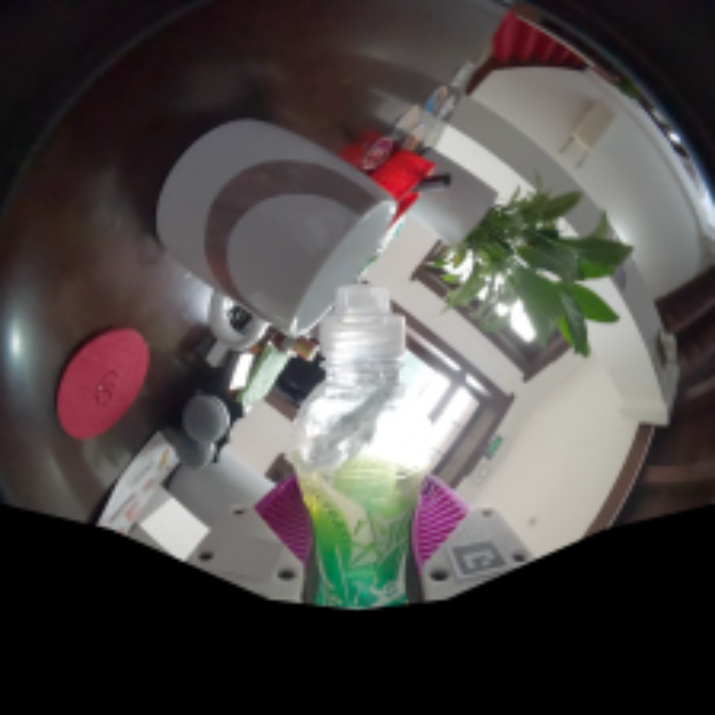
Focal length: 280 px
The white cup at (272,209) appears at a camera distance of 9.0 centimeters.
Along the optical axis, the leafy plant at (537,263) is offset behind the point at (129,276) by 28.1 centimeters.
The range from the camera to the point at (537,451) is 270.6 centimeters.
